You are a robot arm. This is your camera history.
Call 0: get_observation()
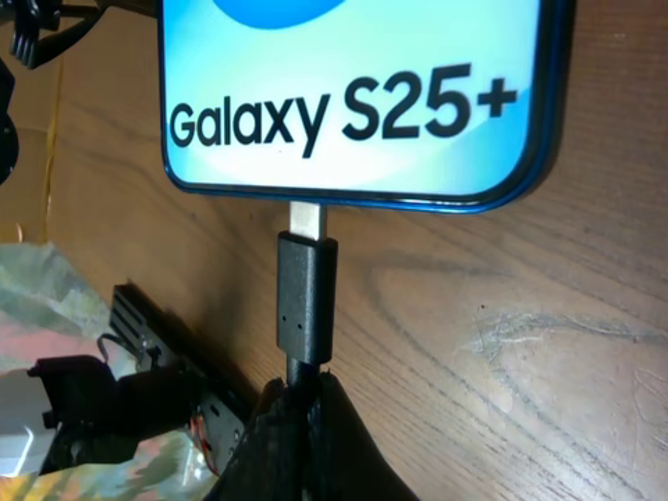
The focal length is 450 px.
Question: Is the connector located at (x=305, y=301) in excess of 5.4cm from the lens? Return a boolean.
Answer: true

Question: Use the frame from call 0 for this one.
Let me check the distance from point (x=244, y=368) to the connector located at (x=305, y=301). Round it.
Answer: 36cm

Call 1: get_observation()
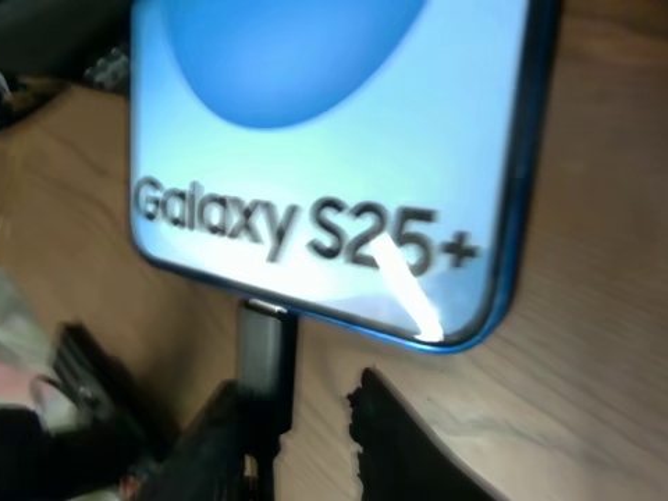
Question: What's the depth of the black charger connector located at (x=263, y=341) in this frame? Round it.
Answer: 8cm

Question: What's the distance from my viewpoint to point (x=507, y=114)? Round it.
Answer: 6cm

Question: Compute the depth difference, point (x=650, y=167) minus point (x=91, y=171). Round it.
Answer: -31cm

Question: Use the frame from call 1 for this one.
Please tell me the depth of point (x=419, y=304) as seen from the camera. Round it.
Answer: 6cm

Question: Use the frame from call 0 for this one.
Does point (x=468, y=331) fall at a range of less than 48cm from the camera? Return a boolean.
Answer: true

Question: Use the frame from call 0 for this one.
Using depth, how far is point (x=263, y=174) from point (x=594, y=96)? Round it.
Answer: 22cm

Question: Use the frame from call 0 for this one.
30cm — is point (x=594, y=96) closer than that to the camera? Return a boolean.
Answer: true

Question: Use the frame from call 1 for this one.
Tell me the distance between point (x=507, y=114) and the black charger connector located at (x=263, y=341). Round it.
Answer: 5cm

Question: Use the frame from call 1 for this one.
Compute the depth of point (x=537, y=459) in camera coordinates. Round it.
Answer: 24cm

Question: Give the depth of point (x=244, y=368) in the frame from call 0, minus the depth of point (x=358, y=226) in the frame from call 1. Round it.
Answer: 35cm

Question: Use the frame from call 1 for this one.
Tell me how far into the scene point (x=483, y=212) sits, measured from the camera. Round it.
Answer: 6cm

